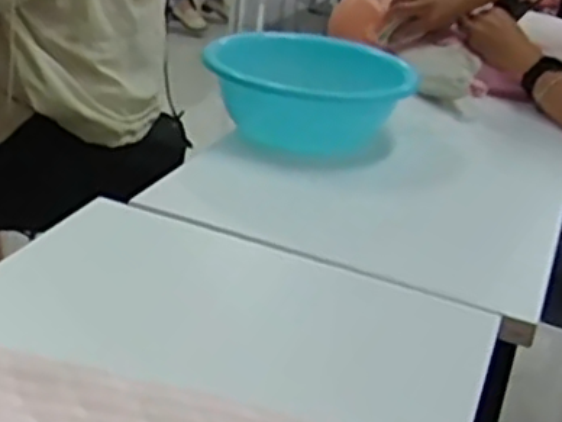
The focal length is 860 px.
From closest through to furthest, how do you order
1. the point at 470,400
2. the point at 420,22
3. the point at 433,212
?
the point at 470,400 → the point at 433,212 → the point at 420,22

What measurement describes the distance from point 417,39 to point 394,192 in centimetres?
35.1

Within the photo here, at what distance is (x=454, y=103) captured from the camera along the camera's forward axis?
4.113ft

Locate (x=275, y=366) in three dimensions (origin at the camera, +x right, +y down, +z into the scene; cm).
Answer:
(-0.5, 13.9, 77.7)

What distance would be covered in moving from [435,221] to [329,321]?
0.46m

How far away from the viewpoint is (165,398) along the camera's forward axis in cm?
51.3

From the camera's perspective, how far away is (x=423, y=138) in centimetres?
111.3

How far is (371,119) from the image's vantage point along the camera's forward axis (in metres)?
1.02

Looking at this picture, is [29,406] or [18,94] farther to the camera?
[18,94]

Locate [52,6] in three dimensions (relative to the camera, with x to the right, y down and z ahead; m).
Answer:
(-0.338, -0.303, 1.242)

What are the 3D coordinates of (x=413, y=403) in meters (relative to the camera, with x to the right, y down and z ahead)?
(0.115, 0.168, 0.767)

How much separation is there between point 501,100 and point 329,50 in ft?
1.00

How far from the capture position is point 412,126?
1.11m

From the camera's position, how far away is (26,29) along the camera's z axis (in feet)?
4.11

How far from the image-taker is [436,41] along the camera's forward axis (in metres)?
1.34

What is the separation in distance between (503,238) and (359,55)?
332 millimetres

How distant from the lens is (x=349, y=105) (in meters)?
0.99

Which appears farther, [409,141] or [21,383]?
[409,141]

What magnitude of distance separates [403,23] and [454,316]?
0.72 meters

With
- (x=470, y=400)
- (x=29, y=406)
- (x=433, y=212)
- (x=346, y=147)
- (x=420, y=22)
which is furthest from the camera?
(x=420, y=22)

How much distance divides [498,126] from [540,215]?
13.7 cm

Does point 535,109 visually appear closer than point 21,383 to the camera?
No

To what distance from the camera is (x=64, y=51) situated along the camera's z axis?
1285 millimetres
